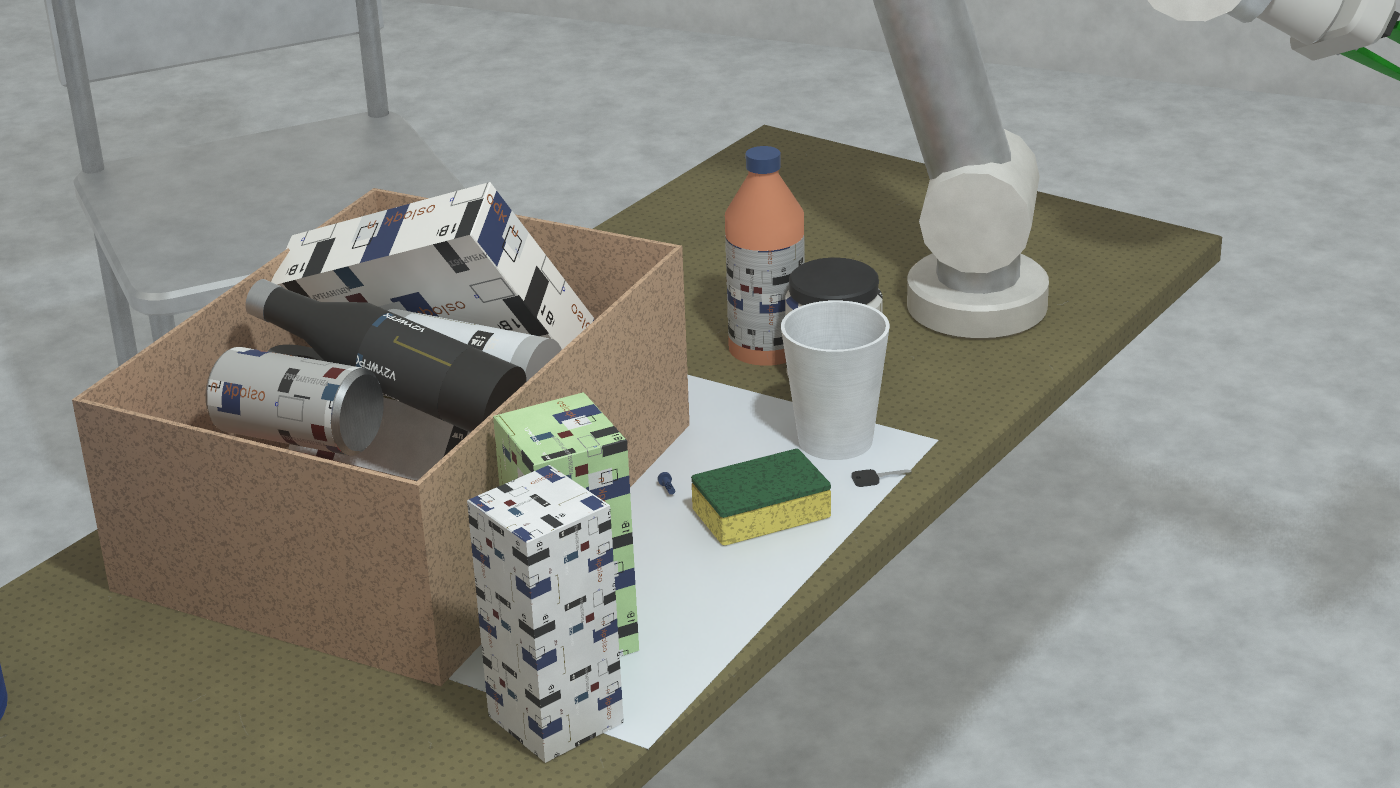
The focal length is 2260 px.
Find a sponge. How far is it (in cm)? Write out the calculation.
Pixel: (761, 496)
Endpoints: (696, 513), (826, 479)
Span in pixels = sqrt((826 - 696)^2 + (513 - 479)^2) = 134 px
Real span ≈ 10.6 cm
Depth = focal length * real span / span in pixels = 2260 * 10.6 / 134 = 178.8 cm
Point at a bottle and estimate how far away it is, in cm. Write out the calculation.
Pixel: (761, 258)
Endpoints: (762, 146), (767, 365)
Span in pixels = sqrt((767 - 762)^2 + (365 - 146)^2) = 219 px
Real span ≈ 19.9 cm
Depth = focal length * real span / span in pixels = 2260 * 19.9 / 219 = 205.4 cm
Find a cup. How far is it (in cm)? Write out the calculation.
Pixel: (835, 375)
Endpoints: (831, 301), (855, 456)
Span in pixels = sqrt((855 - 831)^2 + (456 - 301)^2) = 157 px
Real span ≈ 13.1 cm
Depth = focal length * real span / span in pixels = 2260 * 13.1 / 157 = 188.6 cm
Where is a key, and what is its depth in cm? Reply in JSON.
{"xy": [874, 477], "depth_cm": 184.3}
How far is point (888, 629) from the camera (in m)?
2.755
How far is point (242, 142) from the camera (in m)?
2.959
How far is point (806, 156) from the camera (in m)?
2.413
